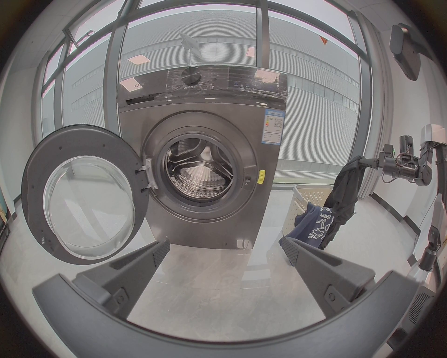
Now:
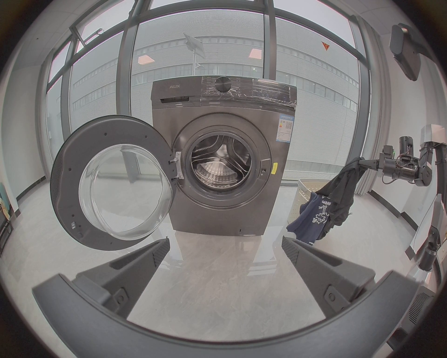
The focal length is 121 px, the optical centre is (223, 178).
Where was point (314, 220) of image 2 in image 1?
[311, 236]
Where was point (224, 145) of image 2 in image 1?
[208, 148]
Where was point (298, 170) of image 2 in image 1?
[297, 170]
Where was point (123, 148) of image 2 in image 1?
[82, 160]
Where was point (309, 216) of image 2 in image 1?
[306, 229]
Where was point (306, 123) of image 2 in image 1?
[304, 122]
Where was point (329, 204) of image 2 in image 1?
[328, 217]
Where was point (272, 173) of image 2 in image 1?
[259, 183]
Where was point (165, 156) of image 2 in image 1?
[130, 165]
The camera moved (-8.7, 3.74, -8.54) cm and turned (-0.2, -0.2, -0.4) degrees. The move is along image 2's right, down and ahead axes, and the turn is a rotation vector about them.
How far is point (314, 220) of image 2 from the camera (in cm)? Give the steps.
Same point in image 1: (311, 236)
Lens distortion: too large to triangulate
Depth ≈ 53.3 cm
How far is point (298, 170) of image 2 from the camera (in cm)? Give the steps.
Same point in image 1: (297, 170)
Lens distortion: too large to triangulate
Depth ≈ 138.6 cm
